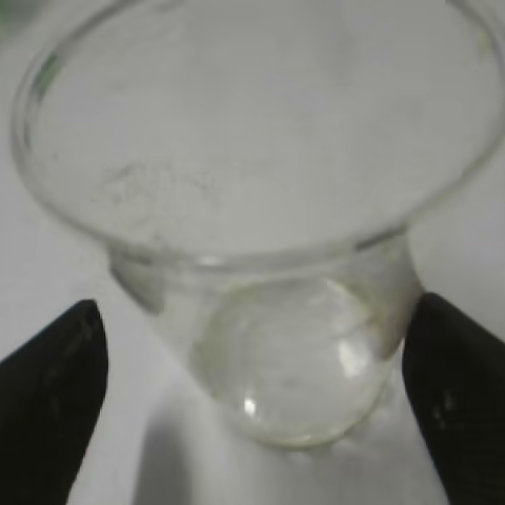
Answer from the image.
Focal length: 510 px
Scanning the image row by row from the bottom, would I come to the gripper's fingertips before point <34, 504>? no
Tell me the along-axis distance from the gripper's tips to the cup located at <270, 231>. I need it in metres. 0.061 m
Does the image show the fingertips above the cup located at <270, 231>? no
